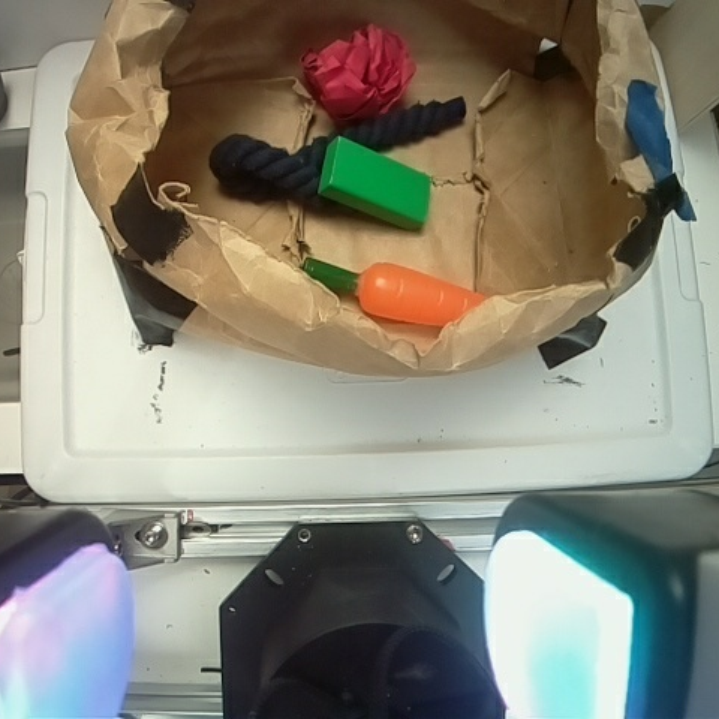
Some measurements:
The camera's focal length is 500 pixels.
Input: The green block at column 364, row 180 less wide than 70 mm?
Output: yes
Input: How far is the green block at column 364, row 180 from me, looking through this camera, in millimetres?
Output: 257 mm
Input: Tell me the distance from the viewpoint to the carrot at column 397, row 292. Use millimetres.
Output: 259 mm
